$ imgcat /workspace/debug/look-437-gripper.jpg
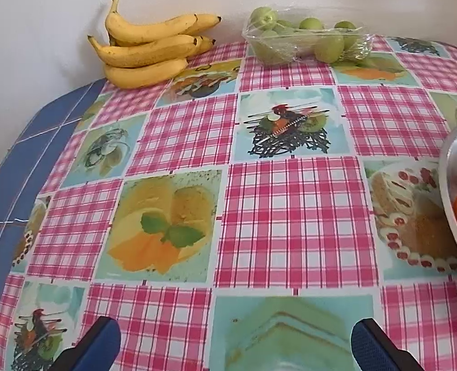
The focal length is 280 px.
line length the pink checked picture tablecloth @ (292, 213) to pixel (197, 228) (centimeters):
8
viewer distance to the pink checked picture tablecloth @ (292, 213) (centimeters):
22
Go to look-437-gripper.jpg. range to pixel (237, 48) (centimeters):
46
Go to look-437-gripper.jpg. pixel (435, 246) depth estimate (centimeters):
17
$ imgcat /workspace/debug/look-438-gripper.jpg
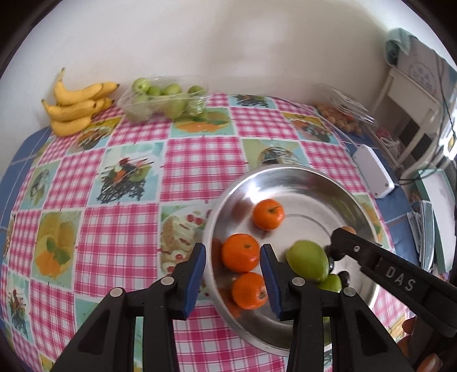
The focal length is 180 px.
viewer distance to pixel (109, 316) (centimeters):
4
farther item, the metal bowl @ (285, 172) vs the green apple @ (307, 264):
metal bowl
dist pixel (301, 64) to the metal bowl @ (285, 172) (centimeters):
37
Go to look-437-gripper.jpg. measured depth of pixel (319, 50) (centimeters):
34
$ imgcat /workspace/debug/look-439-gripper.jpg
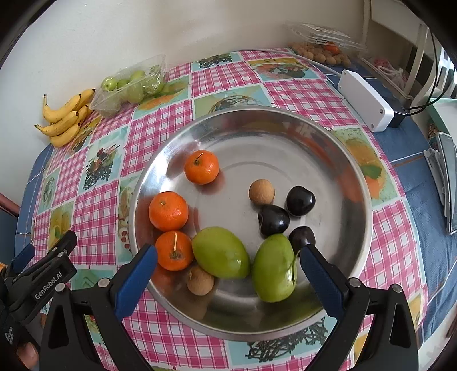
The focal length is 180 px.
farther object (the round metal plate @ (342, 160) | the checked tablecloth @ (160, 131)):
checked tablecloth
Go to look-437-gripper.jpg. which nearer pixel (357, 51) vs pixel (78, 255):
pixel (78, 255)
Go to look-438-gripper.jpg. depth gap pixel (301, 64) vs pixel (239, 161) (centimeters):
7
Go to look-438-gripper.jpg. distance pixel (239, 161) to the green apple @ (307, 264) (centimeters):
18
